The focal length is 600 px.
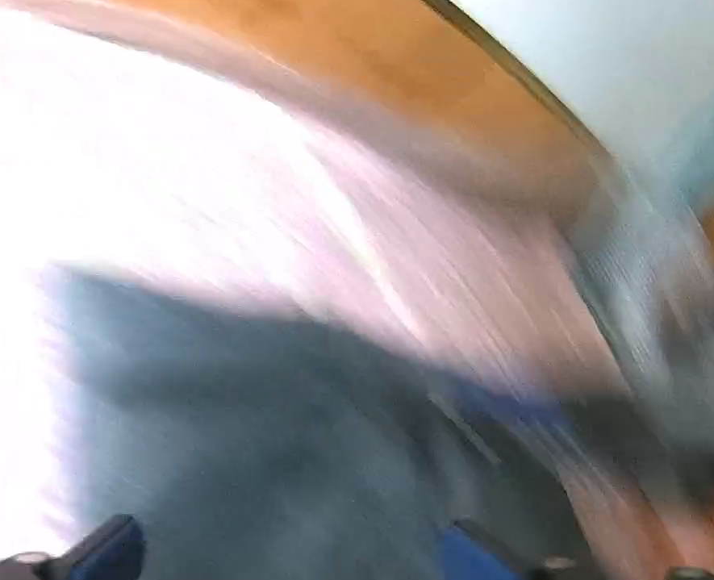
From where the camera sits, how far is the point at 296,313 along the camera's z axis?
403 millimetres

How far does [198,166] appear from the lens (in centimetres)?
45.6

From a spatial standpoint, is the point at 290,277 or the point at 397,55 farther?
the point at 397,55

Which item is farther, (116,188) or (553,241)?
(553,241)

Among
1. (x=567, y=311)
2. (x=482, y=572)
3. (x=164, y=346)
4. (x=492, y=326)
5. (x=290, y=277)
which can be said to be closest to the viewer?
(x=482, y=572)

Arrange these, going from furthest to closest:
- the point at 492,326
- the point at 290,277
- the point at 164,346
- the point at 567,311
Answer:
the point at 567,311 → the point at 492,326 → the point at 290,277 → the point at 164,346

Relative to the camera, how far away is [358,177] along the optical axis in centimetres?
67.1

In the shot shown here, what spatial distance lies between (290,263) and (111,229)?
0.470 feet

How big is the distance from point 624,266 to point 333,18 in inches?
28.03

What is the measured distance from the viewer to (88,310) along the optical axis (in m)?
0.283

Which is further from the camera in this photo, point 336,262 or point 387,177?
point 387,177

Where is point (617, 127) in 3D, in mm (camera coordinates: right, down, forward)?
(463, -305, 990)

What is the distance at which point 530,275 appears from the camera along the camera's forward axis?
2.915ft

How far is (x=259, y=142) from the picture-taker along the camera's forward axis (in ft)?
1.855

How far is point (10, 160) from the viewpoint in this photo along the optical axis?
318mm

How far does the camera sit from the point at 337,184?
2.016ft

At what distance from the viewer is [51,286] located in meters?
0.278

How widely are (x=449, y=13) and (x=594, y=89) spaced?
1.050ft

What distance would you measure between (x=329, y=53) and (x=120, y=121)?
13.80 inches

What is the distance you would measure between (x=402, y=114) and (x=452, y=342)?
397 millimetres

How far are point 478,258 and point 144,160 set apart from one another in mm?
465

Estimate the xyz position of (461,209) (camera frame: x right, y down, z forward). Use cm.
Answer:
(15.0, -11.8, 86.4)

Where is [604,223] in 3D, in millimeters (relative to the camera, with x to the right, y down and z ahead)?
(470, -141, 1088)
